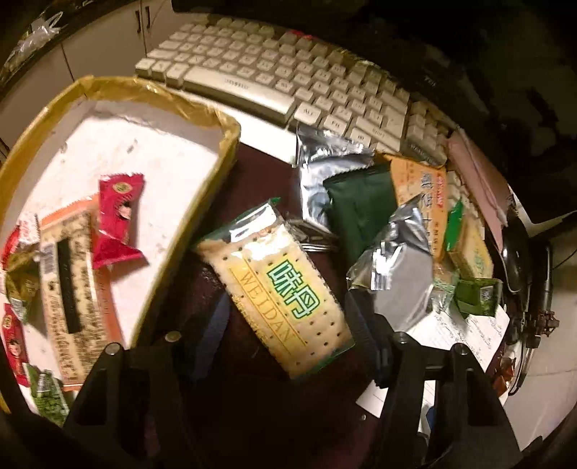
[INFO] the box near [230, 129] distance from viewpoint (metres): 0.120
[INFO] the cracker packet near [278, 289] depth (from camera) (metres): 0.109
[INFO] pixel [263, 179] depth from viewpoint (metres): 0.151
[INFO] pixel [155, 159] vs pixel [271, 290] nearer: pixel [271, 290]
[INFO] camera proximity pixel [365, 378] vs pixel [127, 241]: pixel [127, 241]
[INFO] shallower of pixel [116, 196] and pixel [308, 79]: pixel [116, 196]
